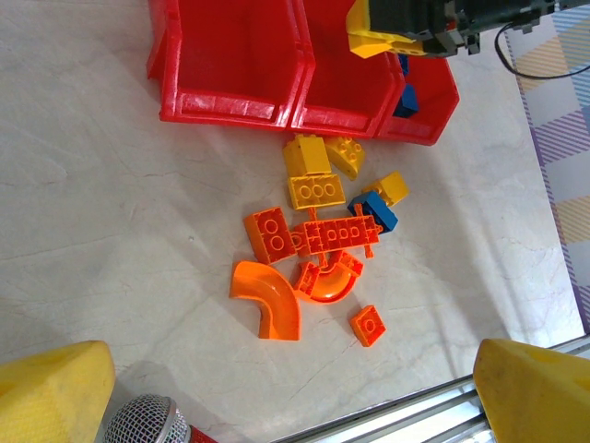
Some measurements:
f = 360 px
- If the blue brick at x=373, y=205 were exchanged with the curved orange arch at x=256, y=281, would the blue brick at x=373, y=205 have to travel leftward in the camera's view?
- yes
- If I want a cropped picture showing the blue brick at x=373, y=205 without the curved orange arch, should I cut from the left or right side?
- left
